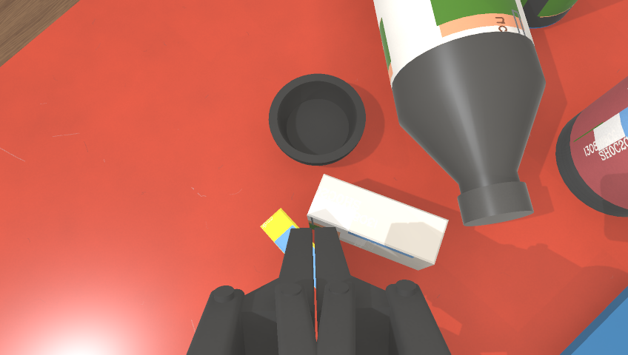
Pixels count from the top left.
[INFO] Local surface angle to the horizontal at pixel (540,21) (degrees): 90
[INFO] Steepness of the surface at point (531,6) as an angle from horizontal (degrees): 90
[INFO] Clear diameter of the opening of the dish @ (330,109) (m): 0.042
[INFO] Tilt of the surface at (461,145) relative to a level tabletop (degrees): 51
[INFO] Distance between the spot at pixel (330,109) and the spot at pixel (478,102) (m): 0.087
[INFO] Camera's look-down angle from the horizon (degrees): 74
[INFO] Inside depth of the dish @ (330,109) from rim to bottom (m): 0.014
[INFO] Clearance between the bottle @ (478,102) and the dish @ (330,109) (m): 0.016
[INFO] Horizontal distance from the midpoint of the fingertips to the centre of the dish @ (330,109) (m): 0.080
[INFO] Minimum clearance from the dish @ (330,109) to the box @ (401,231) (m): 0.011
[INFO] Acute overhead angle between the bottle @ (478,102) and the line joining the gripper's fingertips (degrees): 84
